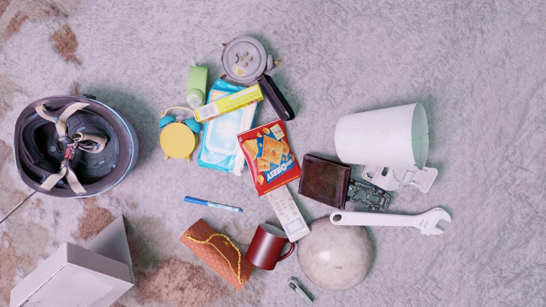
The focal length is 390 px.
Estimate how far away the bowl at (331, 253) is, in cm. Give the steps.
Opposite edges: (296, 253), (374, 253)
True size ~ 17.3 cm
Size in the image = 374 - 296 = 78 px
Depth = focal length * true size / size in the image = 390 * 17.3 / 78 = 86.5 cm
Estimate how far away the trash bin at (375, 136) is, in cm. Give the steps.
Opposite edges: (334, 136), (428, 136)
True size ~ 19.6 cm
Size in the image = 428 - 334 = 94 px
Depth = focal length * true size / size in the image = 390 * 19.6 / 94 = 81.3 cm
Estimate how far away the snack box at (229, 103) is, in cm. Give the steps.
Opposite edges: (196, 117), (261, 91)
True size ~ 15.1 cm
Size in the image = sqrt((261 - 196)**2 + (117 - 91)**2) = 70 px
Depth = focal length * true size / size in the image = 390 * 15.1 / 70 = 84.1 cm
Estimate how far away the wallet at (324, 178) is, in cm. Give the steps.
Opposite edges: (300, 175), (348, 187)
True size ~ 10.9 cm
Size in the image = sqrt((348 - 300)**2 + (187 - 175)**2) = 49 px
Depth = focal length * true size / size in the image = 390 * 10.9 / 49 = 86.8 cm
